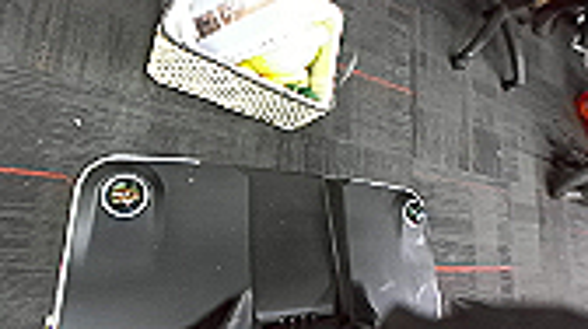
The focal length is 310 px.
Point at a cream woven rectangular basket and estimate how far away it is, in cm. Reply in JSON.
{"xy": [183, 68], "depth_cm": 62.9}
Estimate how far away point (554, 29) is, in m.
1.933
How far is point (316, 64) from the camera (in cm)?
78.2
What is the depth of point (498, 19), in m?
1.279
